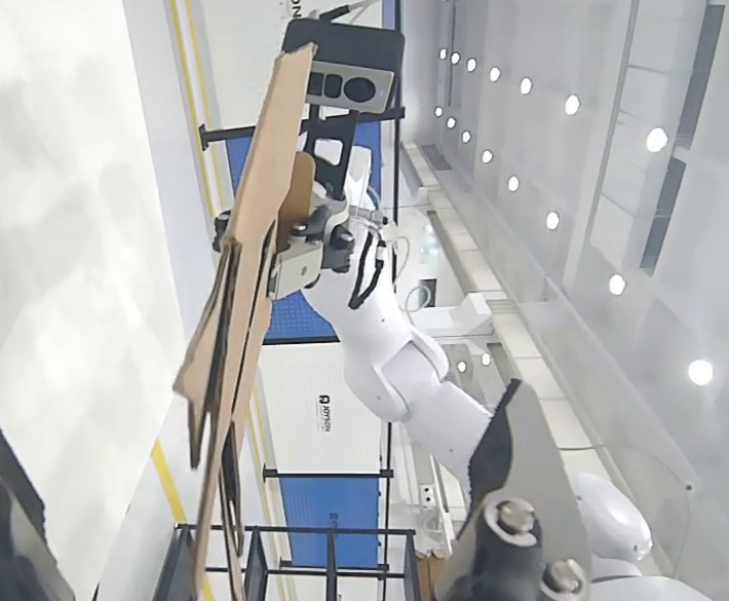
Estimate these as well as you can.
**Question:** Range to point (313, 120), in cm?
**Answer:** 35.2

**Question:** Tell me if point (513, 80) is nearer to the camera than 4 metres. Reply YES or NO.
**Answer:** NO

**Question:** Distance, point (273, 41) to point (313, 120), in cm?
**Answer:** 274.0

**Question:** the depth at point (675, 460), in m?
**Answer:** 4.612

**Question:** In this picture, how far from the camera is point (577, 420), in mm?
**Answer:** 5600

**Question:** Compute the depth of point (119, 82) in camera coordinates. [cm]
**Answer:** 50.6

